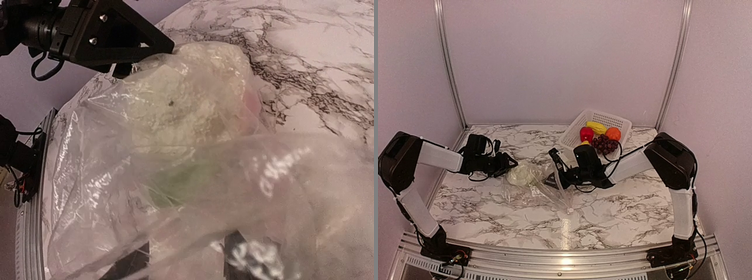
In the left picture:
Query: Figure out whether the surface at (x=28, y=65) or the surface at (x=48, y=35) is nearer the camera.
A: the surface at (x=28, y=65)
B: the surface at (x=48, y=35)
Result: B: the surface at (x=48, y=35)
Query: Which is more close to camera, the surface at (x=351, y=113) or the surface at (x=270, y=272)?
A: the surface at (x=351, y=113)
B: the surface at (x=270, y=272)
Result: B: the surface at (x=270, y=272)
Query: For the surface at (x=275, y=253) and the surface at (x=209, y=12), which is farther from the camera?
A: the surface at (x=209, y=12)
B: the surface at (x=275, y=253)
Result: A: the surface at (x=209, y=12)
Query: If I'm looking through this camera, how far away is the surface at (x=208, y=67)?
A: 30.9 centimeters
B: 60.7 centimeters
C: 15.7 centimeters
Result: C: 15.7 centimeters
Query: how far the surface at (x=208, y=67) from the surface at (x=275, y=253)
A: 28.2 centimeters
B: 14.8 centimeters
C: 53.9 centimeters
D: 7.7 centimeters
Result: B: 14.8 centimeters
